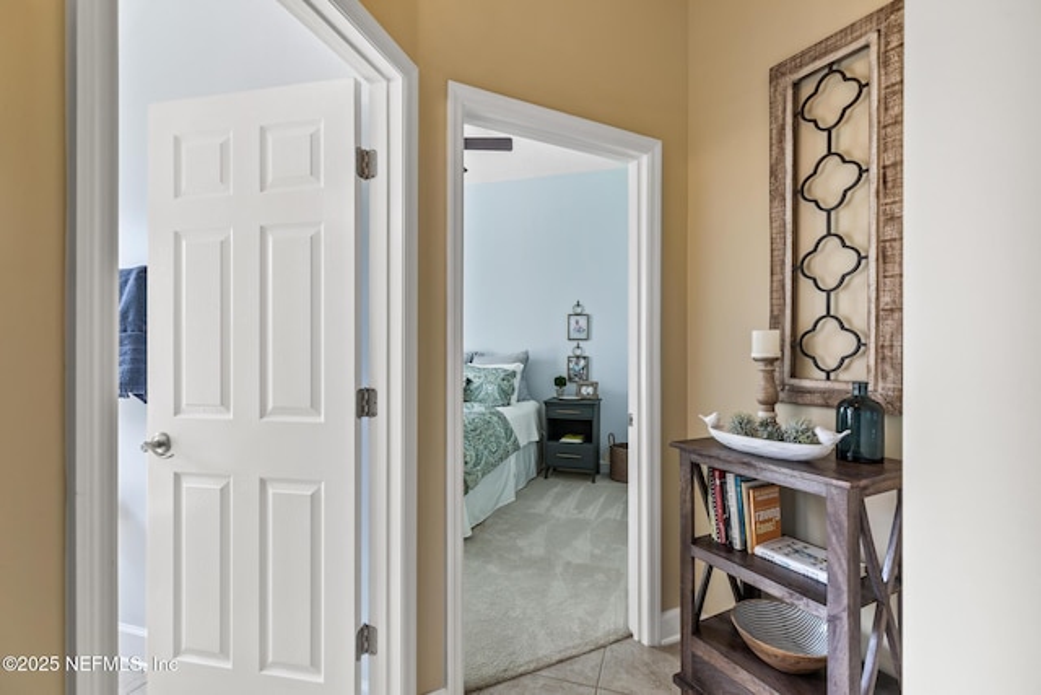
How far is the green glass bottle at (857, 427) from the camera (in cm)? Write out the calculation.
Edges: (860, 381), (859, 463)
Actual span ≈ 23.3 cm
Apparent span = sqrt((860 - 859)^2 + (463 - 381)^2) = 82 px
Focal length ≈ 480 px
Depth = focal length * actual span / apparent span = 480 * 23.3 / 82 = 136.4 cm
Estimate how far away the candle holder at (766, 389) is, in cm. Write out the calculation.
Edges: (766, 358), (766, 418)
Actual span ≈ 20.0 cm
Apparent span = 418 - 358 = 60 px
Depth = focal length * actual span / apparent span = 480 * 20.0 / 60 = 160.0 cm
